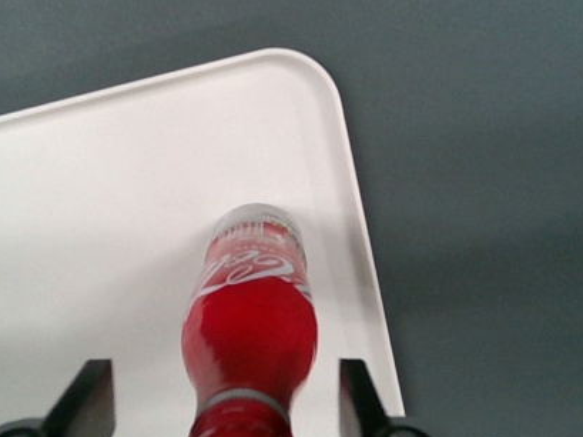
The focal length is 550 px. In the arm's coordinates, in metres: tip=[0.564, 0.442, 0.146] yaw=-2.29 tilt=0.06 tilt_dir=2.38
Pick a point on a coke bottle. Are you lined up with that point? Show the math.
Coke bottle: at (248, 343)
Where the gripper would land: (218, 382)
Gap right in the picture ≈ 0.009 m
Gap up in the picture ≈ 0.004 m
Picture right, in the arm's axes = (cos(yaw), sin(yaw)) = (cos(-2.29), sin(-2.29)) = (-0.659, -0.752)
Picture up, in the arm's axes = (-sin(yaw), cos(yaw)) = (0.752, -0.659)
Move = gap right × picture right + gap up × picture up = 0.009 × (-0.659, -0.752) + 0.004 × (0.752, -0.659) = (-0.003, -0.009) m
Target = tip + move = (0.564, 0.442) + (-0.003, -0.009) = (0.561, 0.433) m
Length of the move = √((-0.003)² + (-0.009)²) = 0.009 m
Lined up (within 0.02 m)? 0.009 < 0.02, so yes
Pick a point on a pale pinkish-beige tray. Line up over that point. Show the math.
Pale pinkish-beige tray: at (4, 236)
Where the gripper would land: (218, 382)
Gap right in the picture ≈ -0.131 m
Gap up in the picture ≈ 0.002 m
Picture right, in the arm's axes = (cos(yaw), sin(yaw)) = (cos(-2.29), sin(-2.29)) = (-0.659, -0.752)
Picture up, in the arm's axes = (-sin(yaw), cos(yaw)) = (0.752, -0.659)
Move = gap right × picture right + gap up × picture up = -0.131 × (-0.659, -0.752) + 0.002 × (0.752, -0.659) = (0.088, 0.097) m
Target = tip + move = (0.564, 0.442) + (0.088, 0.097) = (0.652, 0.539) m
Length of the move = √(0.088² + 0.097²) = 0.131 m
Lined up before moving (within 0.02 m)? 0.131 ≥ 0.02, so no
